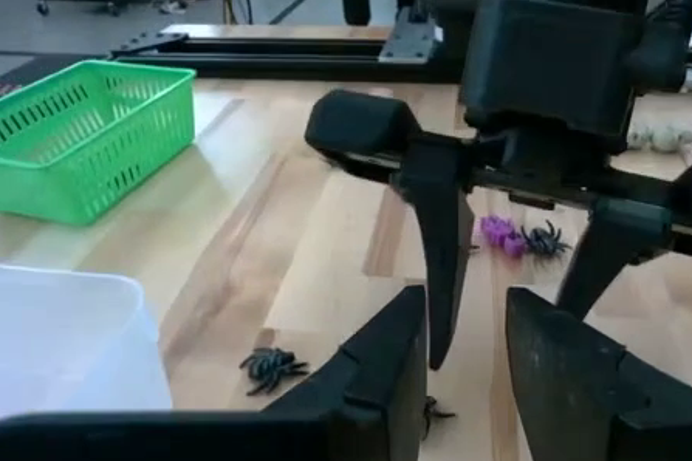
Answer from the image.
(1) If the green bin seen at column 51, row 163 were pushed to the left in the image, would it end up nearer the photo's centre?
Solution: No
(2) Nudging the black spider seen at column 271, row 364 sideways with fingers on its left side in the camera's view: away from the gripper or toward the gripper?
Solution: Toward the gripper
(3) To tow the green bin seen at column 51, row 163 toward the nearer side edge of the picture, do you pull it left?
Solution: Yes
